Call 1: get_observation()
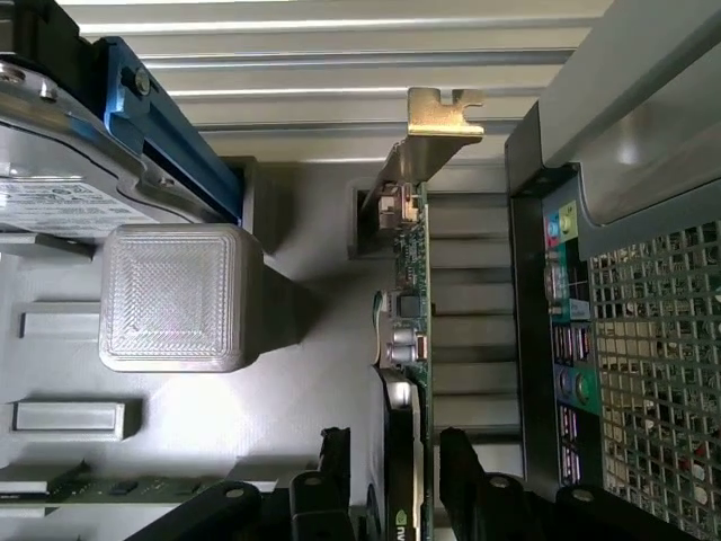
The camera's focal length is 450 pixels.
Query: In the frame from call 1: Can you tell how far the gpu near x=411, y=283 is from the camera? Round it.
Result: 6 inches
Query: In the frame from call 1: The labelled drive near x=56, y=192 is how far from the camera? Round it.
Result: 5 inches
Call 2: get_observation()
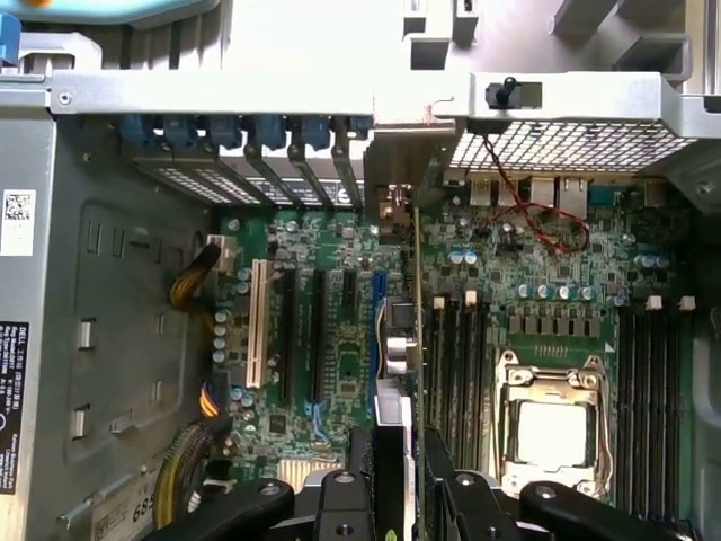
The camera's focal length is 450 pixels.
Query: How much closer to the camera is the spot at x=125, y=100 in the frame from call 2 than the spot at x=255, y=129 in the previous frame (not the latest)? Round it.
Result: 3 inches
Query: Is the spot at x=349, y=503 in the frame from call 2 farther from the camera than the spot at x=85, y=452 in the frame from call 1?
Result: no
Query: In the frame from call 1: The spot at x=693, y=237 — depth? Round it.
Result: 5 inches
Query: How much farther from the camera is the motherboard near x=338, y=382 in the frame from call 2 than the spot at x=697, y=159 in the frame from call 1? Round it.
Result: 8 inches
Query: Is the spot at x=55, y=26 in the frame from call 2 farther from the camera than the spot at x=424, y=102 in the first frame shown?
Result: yes
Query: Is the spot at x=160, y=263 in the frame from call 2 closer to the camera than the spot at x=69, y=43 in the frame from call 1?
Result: no
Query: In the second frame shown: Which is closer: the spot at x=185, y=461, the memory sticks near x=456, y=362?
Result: the spot at x=185, y=461
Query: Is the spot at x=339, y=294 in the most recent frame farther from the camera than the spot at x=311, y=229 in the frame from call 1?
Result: yes
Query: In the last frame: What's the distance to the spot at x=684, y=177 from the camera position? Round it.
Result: 9 inches
